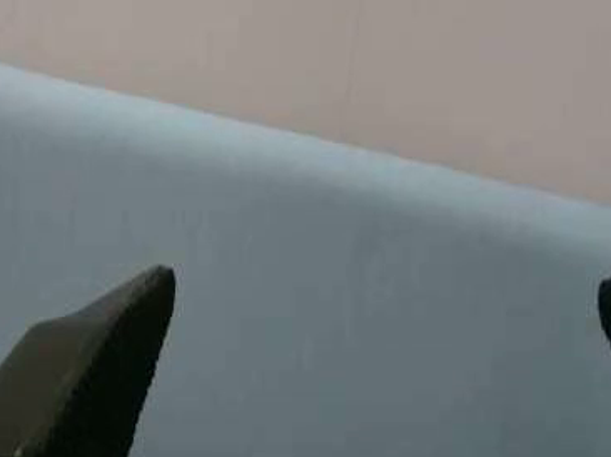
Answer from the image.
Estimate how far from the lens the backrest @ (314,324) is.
Roughly 34.3 cm.
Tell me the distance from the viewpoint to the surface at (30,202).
Roughly 33.6 cm.
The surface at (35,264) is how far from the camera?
Roughly 33.9 cm.
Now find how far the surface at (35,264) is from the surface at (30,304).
Roughly 2.0 cm.
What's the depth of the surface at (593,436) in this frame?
Roughly 35.3 cm.
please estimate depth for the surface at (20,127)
Roughly 33.2 cm.
